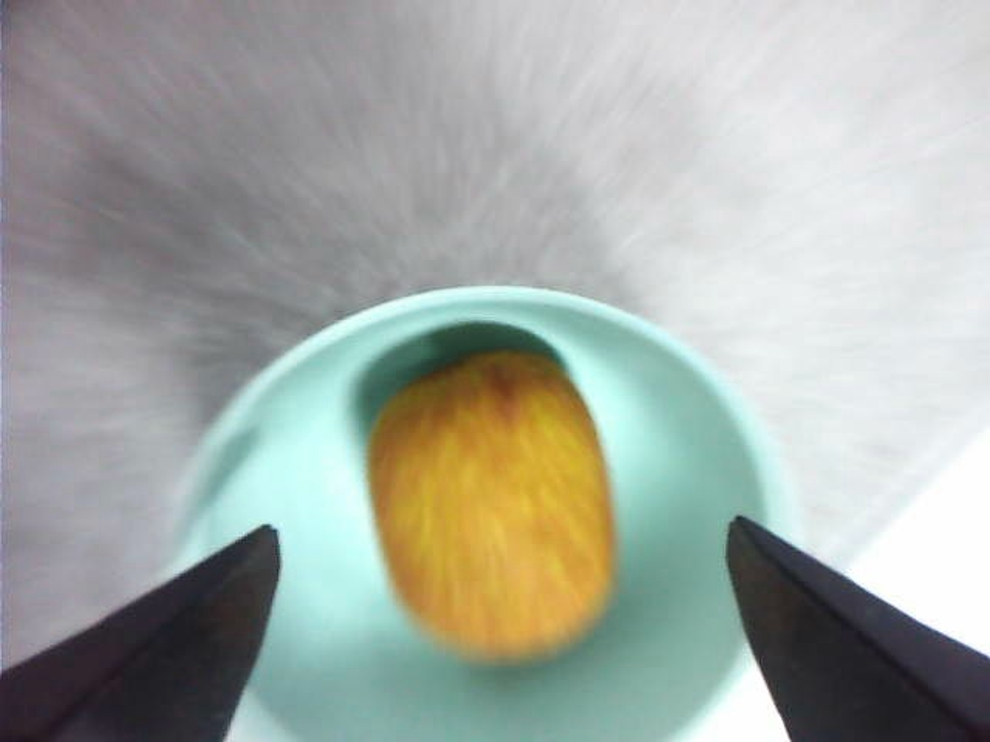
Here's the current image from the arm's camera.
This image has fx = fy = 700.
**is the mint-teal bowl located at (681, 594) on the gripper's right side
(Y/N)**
Y.

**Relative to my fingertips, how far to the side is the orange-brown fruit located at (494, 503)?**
4 mm left.

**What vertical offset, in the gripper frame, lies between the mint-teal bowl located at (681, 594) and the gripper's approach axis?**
56 mm down.

